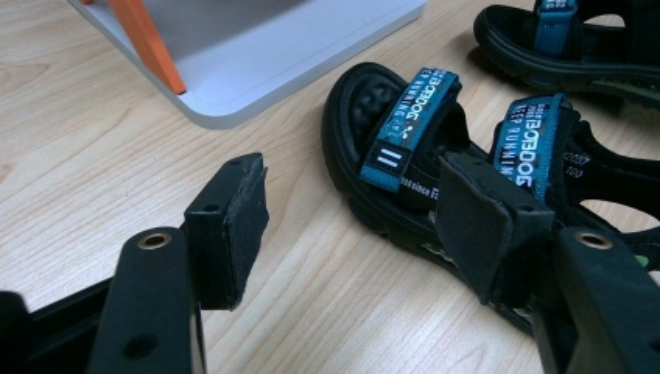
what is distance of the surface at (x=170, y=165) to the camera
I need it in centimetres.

Its depth is about 18.8 cm.

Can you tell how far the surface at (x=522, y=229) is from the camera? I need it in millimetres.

Maybe 73 mm.

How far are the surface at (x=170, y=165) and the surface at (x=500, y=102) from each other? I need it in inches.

Just about 9.5 in.

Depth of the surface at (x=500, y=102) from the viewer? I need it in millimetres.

Roughly 264 mm.

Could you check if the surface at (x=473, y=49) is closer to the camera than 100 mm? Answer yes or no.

No

